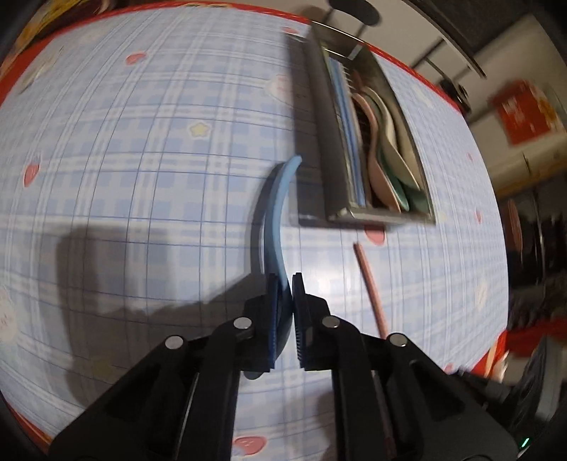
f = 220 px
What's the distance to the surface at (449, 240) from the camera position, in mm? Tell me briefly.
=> It's about 224 millimetres away.
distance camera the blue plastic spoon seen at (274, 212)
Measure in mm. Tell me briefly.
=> Its depth is about 134 millimetres.
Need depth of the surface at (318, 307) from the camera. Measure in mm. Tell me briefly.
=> Maybe 90 millimetres.
